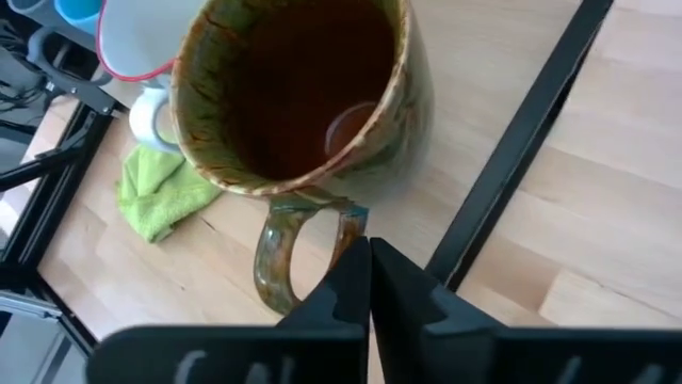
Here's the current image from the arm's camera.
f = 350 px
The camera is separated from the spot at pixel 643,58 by 0.302 meters.
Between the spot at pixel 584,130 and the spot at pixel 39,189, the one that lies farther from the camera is the spot at pixel 39,189.
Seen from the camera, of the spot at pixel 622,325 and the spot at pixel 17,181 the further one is the spot at pixel 17,181.
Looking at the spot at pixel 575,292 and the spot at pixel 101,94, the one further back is the spot at pixel 101,94.
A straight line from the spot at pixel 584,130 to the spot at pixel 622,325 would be 0.166 meters long.
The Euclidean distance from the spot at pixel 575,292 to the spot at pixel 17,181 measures 0.712 meters.
